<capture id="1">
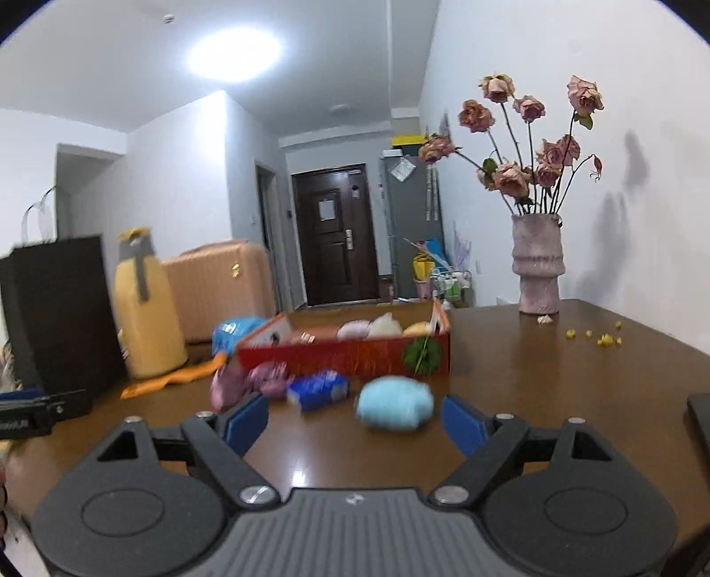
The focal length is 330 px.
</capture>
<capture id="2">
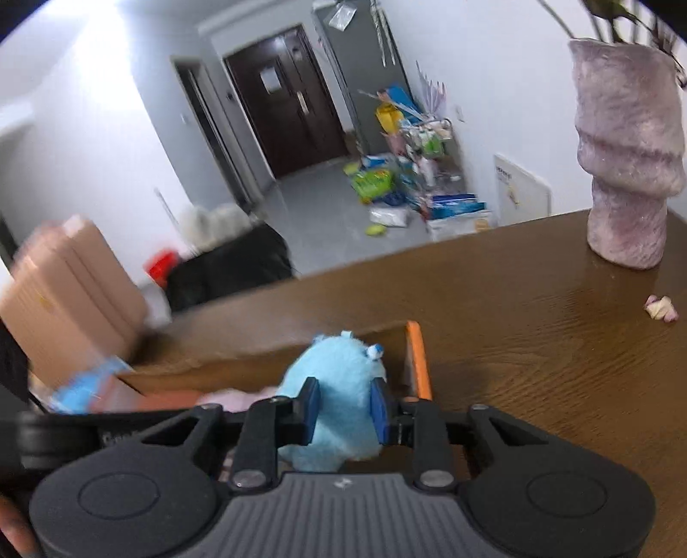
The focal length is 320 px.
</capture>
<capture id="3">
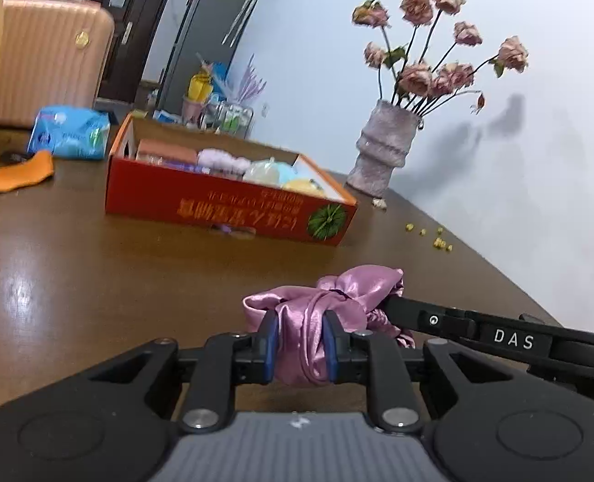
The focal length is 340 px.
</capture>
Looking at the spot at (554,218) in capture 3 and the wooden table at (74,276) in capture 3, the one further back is the spot at (554,218) in capture 3.
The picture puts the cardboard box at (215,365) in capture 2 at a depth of 24.0 cm.
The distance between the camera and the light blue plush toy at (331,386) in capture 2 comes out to 14.0 cm.
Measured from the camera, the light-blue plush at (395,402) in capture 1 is 33.7 cm away.
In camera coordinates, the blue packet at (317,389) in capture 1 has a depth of 41.3 cm.
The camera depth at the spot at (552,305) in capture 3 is 59.5 cm.
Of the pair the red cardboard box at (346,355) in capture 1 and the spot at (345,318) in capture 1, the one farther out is the spot at (345,318) in capture 1.
